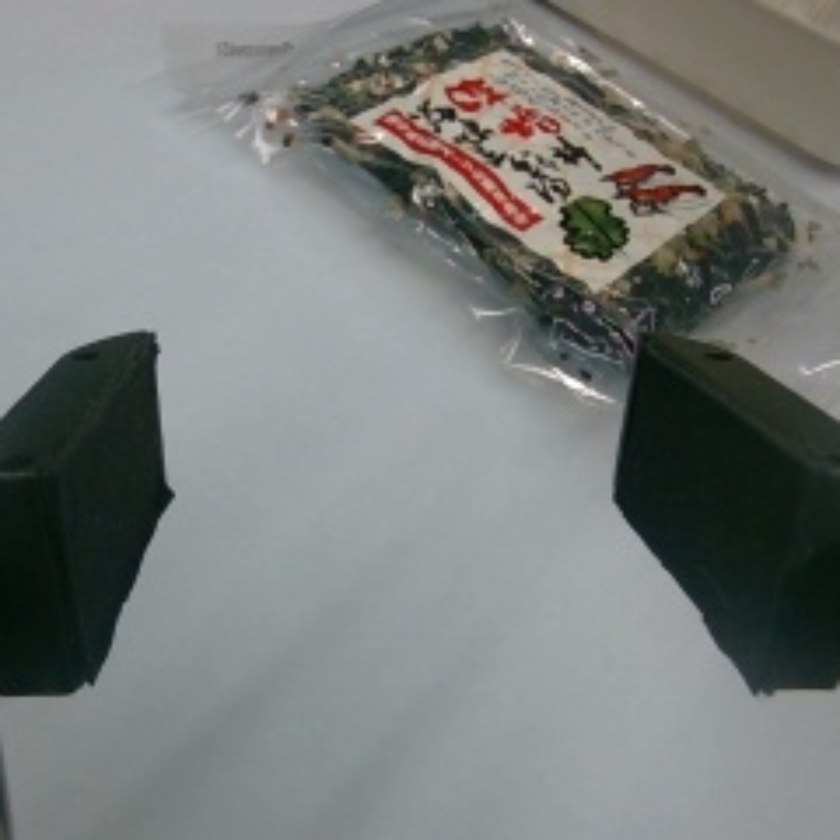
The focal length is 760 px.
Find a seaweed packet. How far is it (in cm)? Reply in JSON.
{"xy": [628, 236], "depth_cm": 27.5}
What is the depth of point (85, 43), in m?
0.325
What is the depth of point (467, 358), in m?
0.253
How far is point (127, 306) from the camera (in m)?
0.246
